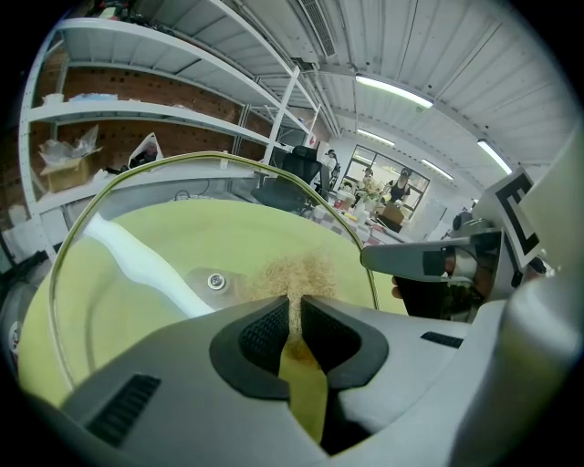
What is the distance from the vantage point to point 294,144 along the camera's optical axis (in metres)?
2.389

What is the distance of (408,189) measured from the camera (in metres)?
2.051

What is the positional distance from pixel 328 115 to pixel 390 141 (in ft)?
6.701

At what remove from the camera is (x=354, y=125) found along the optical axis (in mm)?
3963

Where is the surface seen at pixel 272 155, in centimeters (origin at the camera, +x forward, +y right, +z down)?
(261.9, -42.4, -149.8)

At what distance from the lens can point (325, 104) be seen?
2704 millimetres

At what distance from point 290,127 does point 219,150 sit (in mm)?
1388

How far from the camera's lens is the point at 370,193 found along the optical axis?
805 millimetres

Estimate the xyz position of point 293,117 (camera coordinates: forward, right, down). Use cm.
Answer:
(155.6, 0.4, -149.7)

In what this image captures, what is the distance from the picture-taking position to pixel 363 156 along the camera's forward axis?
5026mm

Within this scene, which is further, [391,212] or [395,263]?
[391,212]

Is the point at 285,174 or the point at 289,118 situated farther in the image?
the point at 289,118

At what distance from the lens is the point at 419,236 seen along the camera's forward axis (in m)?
4.711

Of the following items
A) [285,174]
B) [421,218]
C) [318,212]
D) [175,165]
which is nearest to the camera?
[285,174]

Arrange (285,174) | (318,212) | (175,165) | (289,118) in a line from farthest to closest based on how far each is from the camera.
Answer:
(289,118) → (175,165) → (318,212) → (285,174)

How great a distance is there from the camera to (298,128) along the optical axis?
2060mm

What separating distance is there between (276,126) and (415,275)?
183.3cm

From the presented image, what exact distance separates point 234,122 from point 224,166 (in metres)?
0.947

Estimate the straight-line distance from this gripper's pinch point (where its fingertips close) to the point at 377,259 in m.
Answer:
0.075

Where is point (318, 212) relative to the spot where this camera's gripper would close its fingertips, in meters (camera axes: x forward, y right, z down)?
(0.692, 0.145, -0.150)

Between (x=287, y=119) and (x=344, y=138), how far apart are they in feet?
14.887

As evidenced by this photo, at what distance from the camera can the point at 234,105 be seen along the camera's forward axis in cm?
135.4

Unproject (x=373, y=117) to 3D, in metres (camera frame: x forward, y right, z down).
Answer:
(2.957, 2.305, -3.187)

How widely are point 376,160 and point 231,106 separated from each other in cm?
566.2

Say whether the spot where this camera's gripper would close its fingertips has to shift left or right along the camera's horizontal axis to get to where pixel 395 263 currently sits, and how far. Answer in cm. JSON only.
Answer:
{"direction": "right", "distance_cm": 7.9}

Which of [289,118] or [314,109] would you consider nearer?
[289,118]
